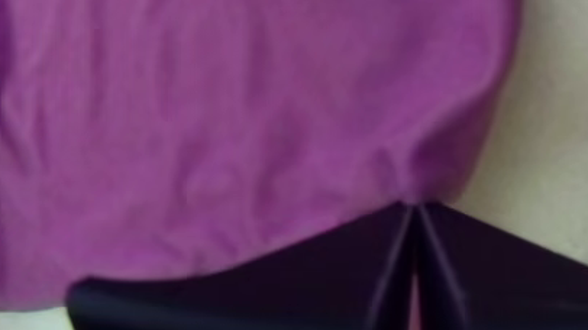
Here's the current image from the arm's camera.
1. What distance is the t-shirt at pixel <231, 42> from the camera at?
15.0 cm
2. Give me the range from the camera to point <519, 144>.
11.9 cm
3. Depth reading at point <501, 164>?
12.3 cm
